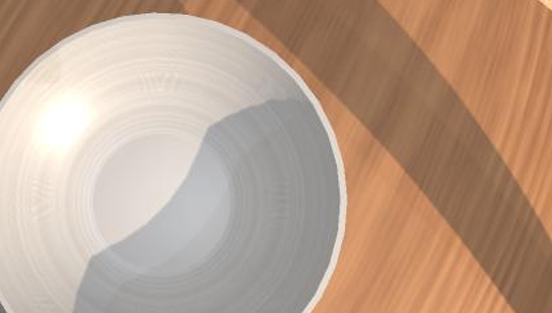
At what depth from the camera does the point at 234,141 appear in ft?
0.755

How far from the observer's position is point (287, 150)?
0.218 m

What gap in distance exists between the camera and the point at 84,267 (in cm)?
21.0

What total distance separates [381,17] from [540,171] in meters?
0.138

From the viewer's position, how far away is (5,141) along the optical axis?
18.7 centimetres

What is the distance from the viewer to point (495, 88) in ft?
0.864

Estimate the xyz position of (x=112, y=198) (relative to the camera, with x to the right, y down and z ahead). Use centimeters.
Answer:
(-8.2, 2.1, 22.1)

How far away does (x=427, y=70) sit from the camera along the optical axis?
0.258 m

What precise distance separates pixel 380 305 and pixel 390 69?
5.09 inches

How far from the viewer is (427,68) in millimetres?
258

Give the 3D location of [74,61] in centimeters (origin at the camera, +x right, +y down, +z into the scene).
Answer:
(-9.3, -4.5, 19.7)

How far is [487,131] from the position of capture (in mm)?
259
